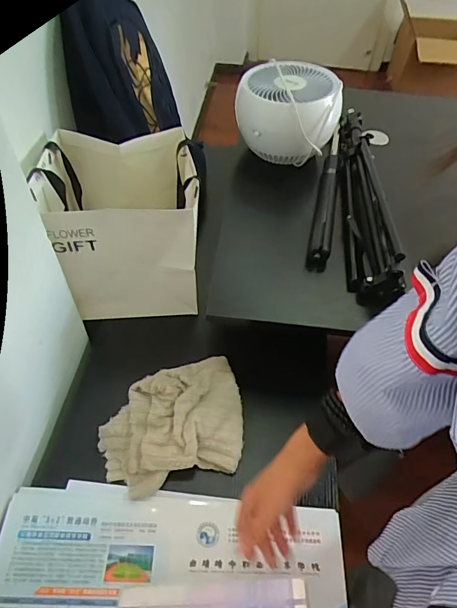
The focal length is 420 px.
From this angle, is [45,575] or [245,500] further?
[45,575]

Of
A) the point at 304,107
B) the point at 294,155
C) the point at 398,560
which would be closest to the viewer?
the point at 398,560

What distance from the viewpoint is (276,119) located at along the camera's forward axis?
0.73m

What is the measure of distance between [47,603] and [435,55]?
2740mm

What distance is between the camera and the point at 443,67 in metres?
2.26

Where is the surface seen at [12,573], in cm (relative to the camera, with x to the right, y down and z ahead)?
(-25.0, 31.2, 48.4)

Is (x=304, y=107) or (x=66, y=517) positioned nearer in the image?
(x=66, y=517)

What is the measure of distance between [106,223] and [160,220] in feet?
0.25

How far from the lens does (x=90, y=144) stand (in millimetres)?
700

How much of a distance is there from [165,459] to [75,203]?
0.49 metres

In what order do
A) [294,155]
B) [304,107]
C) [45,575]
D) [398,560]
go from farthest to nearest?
[294,155], [304,107], [45,575], [398,560]

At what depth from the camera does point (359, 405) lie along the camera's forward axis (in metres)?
0.36

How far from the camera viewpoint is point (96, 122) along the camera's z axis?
77.3 cm

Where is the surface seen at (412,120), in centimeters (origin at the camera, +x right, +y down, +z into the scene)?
(40.2, -40.1, 91.3)

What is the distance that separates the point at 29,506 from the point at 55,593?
10.5 cm

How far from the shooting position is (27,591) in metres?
0.47

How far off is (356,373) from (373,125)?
72.7 centimetres

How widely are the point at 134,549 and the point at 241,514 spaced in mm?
164

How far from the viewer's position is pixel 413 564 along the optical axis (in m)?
0.40

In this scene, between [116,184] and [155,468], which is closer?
[155,468]

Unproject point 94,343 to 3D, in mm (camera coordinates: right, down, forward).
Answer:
(-243, 72, 763)

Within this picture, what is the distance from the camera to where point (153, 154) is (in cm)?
70.2

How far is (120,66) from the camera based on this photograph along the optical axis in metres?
0.74
